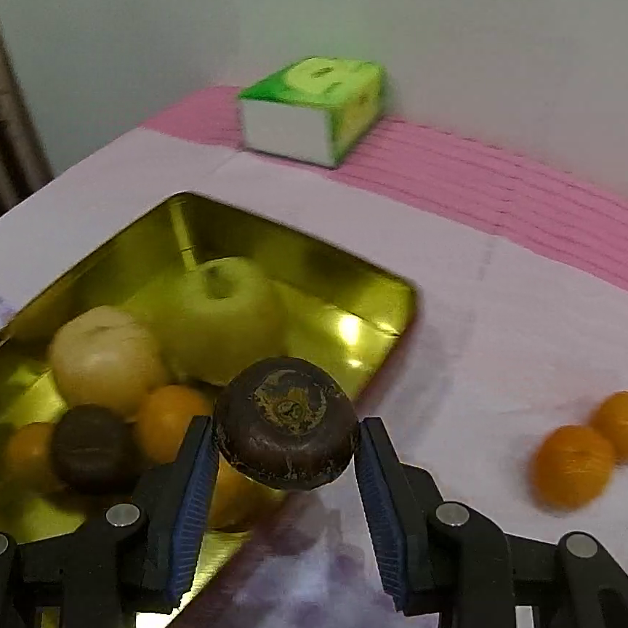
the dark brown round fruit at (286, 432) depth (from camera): 10.6 centimeters
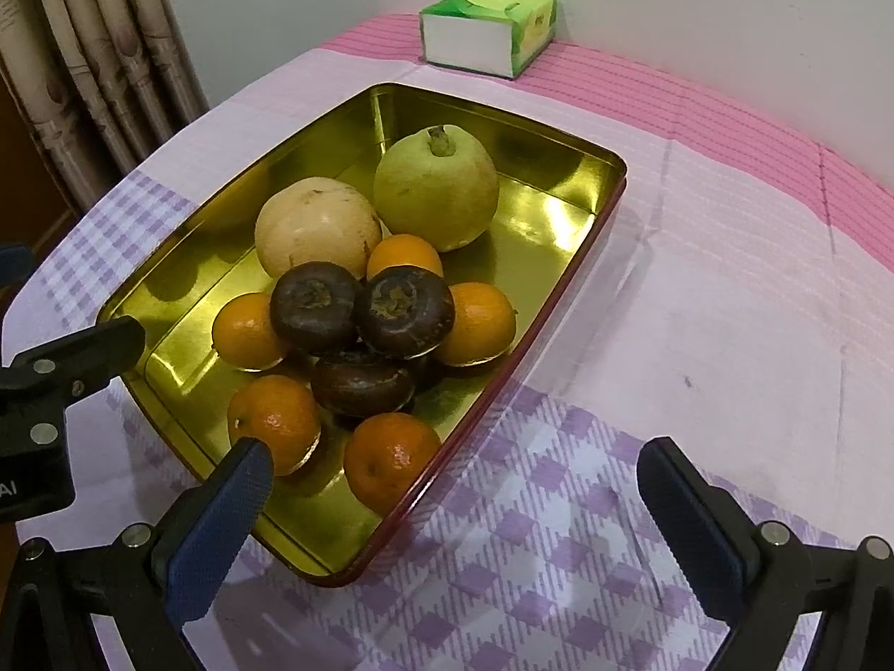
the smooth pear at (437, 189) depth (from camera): 18.9 centimeters
